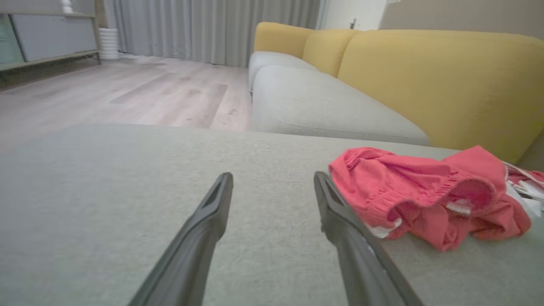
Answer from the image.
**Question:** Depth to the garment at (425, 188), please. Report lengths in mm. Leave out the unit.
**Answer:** 211

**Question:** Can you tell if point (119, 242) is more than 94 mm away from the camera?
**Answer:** Yes.

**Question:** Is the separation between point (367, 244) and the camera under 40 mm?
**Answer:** No.

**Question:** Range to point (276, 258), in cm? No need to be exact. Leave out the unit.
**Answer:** 18

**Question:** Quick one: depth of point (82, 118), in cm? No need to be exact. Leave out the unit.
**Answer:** 116

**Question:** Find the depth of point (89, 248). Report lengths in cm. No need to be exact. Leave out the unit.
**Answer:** 17

